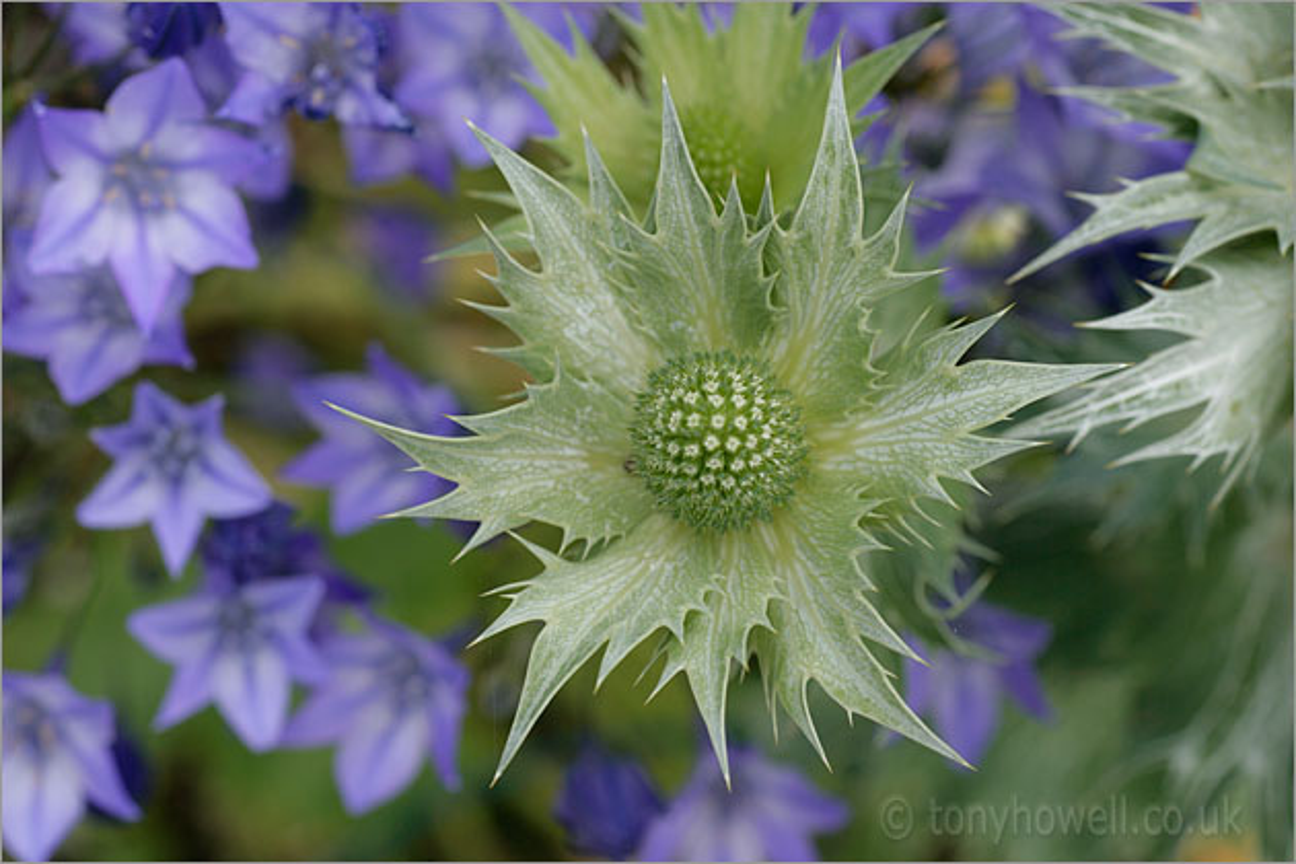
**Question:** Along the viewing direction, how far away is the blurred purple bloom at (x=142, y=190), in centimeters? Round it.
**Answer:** 29

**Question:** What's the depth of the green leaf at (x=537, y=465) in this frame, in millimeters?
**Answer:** 241

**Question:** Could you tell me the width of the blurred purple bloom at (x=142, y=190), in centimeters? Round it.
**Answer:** 3

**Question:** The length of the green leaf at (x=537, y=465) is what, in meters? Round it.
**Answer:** 0.04

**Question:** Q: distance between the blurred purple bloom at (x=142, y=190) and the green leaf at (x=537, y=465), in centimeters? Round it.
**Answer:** 9

